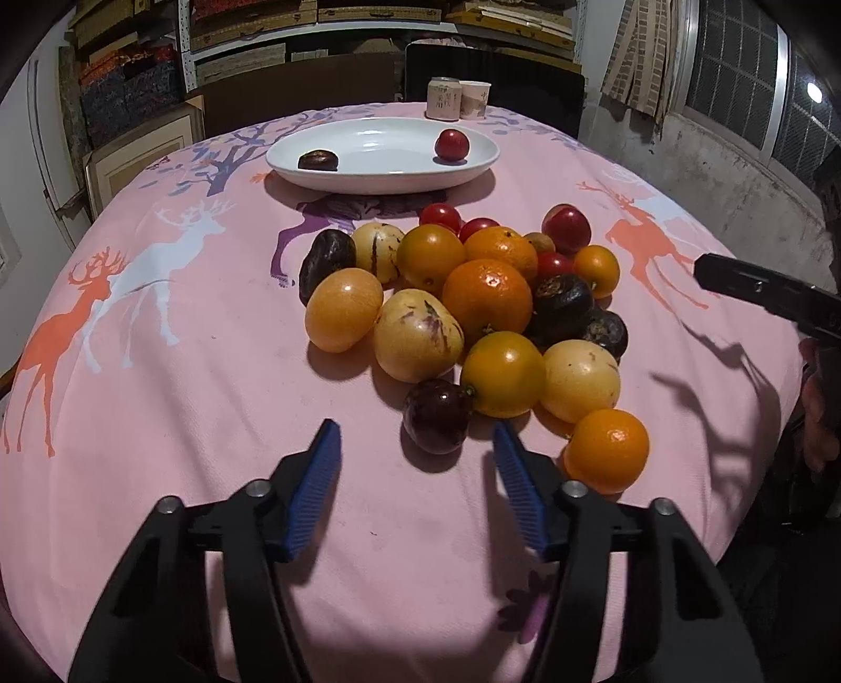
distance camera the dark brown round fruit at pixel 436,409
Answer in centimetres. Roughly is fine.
Estimated at 12 centimetres.

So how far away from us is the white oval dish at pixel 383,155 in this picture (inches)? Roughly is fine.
About 13 inches from the camera.

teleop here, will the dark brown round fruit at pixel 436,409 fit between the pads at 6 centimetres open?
yep

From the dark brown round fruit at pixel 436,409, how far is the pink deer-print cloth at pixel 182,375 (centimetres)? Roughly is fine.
About 13 centimetres, straight-line.

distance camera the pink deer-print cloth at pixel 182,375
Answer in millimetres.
The depth is 137 millimetres.

